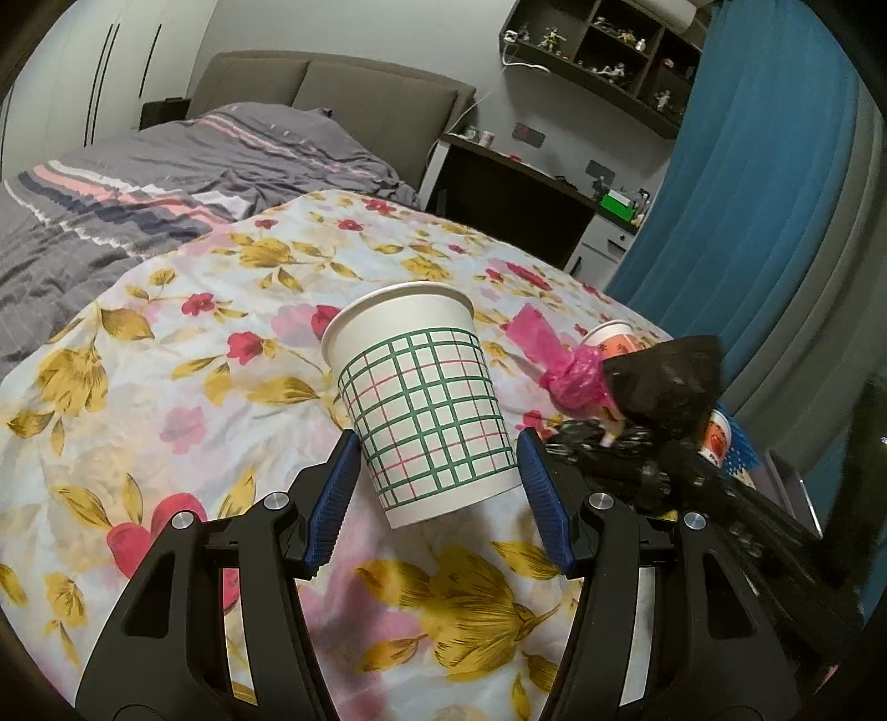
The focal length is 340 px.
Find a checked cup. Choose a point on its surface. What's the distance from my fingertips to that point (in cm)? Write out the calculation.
Where the fingertips would meet: pixel (439, 442), depth ≈ 13.1 cm
Checked cup: pixel (424, 405), depth ≈ 10.9 cm
Ahead = object depth - fingertip depth = 10.9 - 13.1 = -2.2 cm
Right of the fingertips ≈ -0.5 cm
Down from the fingertips ≈ -1.8 cm
Total distance = sqrt(ahead^2 + right^2 + down^2) = sqrt((-2.2)^2 + (-0.5)^2 + (-1.8)^2) = 2.9 cm
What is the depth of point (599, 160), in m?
1.556
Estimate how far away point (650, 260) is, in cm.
108.7
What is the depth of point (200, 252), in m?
0.262
